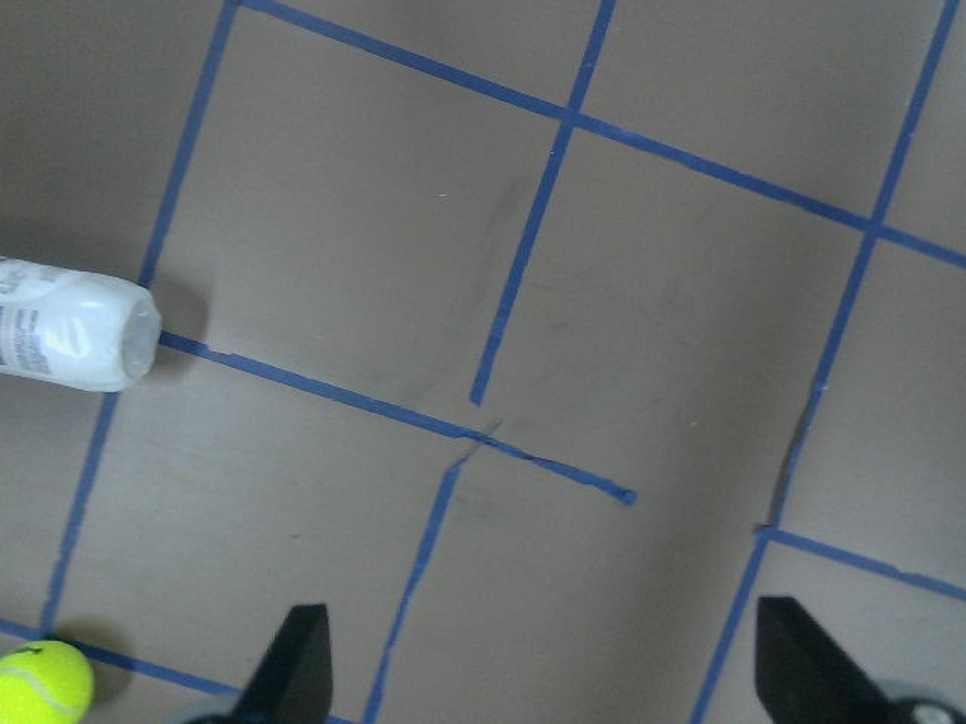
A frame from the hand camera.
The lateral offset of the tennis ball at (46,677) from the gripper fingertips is 0.304 m left.
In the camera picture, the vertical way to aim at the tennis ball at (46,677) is down.
